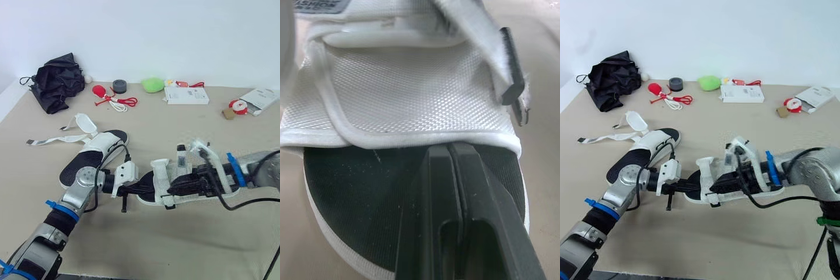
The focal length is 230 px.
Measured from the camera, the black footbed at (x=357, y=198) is 9.2 cm away.
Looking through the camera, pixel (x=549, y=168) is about 11.5 cm away.
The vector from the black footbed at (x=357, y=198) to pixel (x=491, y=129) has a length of 6.1 cm.
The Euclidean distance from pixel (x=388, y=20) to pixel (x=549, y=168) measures 10.4 cm.
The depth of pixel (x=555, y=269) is 8.4 cm.
